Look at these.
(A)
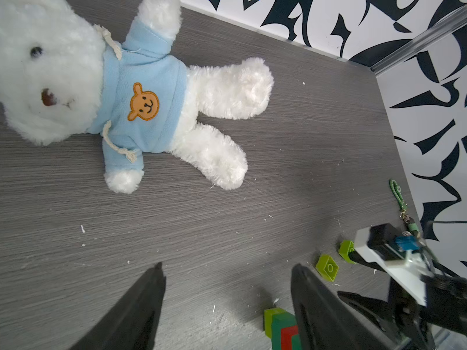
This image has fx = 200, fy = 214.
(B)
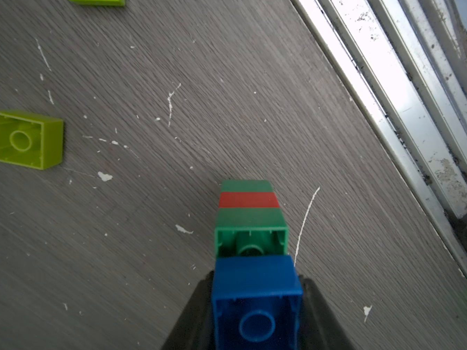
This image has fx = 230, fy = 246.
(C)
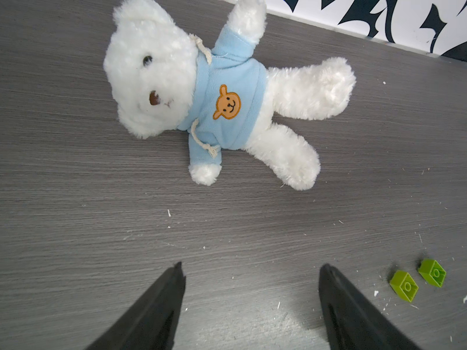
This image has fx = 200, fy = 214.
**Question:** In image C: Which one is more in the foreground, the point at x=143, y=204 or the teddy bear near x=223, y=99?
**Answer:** The teddy bear near x=223, y=99 is closer.

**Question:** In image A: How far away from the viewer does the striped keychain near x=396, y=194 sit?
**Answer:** Roughly 60.2 cm.

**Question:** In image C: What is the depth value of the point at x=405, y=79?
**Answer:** 46.2 cm, roughly.

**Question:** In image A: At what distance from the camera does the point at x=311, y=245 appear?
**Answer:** The camera is 40.8 cm from the point at x=311, y=245.

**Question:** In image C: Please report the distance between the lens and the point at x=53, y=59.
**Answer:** Somewhere near 28.9 cm.

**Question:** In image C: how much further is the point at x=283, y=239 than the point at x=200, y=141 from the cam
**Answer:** About 5.1 cm further away.

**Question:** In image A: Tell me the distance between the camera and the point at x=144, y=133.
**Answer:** The depth is 23.0 cm.

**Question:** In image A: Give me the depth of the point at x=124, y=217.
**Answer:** Close to 25.7 cm.

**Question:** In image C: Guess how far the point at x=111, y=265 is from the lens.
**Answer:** Roughly 26.0 cm.

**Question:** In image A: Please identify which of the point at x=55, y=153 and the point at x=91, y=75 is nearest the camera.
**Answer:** Closer: the point at x=91, y=75

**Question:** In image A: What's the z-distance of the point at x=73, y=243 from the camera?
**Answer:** Estimated at 22.6 cm.

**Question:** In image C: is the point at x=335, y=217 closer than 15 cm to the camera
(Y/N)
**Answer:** N

